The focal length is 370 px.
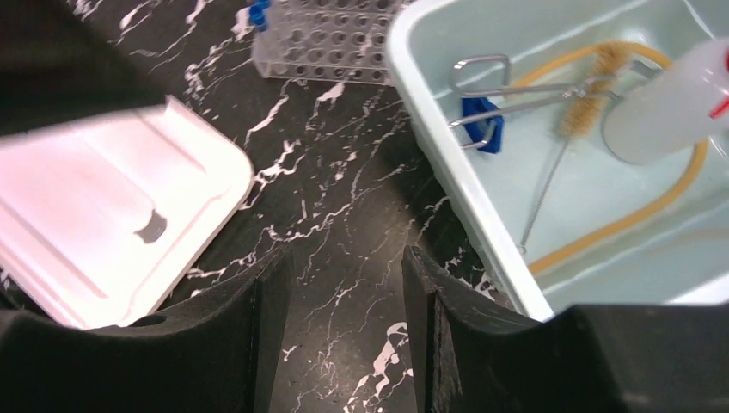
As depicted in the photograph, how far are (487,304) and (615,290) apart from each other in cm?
17.6

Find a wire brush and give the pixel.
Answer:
[585,112]

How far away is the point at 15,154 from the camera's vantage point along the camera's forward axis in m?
0.372

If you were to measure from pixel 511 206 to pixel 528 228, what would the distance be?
0.024 metres

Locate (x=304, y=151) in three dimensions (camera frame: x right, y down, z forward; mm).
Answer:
(-58, -57, 357)

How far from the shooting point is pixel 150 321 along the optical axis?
0.077 m

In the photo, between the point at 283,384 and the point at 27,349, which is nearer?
the point at 27,349

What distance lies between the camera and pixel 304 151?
35.7 cm

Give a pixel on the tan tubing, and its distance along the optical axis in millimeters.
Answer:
[653, 206], 321 millimeters

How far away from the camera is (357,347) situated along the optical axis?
0.323 m

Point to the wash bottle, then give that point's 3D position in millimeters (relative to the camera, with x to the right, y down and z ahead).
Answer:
(670,103), at (216, -75, 260)

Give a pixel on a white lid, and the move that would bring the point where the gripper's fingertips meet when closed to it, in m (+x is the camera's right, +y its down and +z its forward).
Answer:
(103, 206), offset (-0.245, -0.021, 0.207)

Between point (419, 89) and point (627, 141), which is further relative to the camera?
point (627, 141)

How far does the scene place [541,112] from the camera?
34.1 cm

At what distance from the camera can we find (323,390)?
31.8cm

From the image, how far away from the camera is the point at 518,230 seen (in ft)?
1.070

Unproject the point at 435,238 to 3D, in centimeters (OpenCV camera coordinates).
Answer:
(6.3, 2.5, 33.4)

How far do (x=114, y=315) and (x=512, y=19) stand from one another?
406 millimetres

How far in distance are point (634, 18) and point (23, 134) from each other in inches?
16.97

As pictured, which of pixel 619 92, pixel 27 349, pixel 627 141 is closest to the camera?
pixel 27 349

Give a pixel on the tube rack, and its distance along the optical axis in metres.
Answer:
[327,39], 0.341 metres

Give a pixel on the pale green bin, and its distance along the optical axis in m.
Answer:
(447, 171), 0.199 m

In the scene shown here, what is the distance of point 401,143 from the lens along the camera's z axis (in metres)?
0.352
